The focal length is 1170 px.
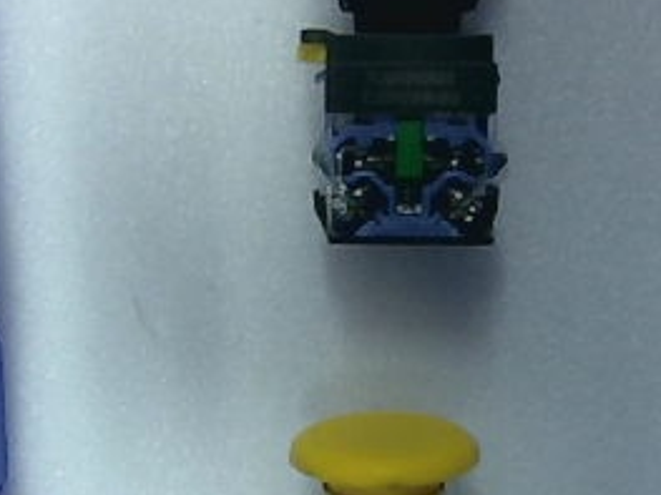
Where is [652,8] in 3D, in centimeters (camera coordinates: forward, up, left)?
(24.4, 4.8, -6.6)

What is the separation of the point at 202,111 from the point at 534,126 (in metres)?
0.068

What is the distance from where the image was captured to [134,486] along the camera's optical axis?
247mm

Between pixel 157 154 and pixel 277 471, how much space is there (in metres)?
0.071

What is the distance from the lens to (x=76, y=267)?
0.799 feet

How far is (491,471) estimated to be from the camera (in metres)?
0.249

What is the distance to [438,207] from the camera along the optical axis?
0.211 m

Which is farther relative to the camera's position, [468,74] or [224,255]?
[224,255]

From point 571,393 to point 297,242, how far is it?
6.7 cm

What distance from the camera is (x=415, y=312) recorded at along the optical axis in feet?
0.806

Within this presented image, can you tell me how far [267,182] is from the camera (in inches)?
9.54

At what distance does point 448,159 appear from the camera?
0.210 m

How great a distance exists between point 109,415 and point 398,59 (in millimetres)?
98

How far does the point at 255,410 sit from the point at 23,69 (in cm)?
8.5

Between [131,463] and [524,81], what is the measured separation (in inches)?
4.52

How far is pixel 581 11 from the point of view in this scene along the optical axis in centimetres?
24.3

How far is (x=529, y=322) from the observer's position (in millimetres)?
247

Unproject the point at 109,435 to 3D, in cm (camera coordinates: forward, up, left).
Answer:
(24.6, -4.0, 4.7)

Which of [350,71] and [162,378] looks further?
[162,378]

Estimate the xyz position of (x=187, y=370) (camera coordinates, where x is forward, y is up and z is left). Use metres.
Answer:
(0.245, -0.026, 0.030)

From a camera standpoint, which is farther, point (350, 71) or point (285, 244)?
point (285, 244)
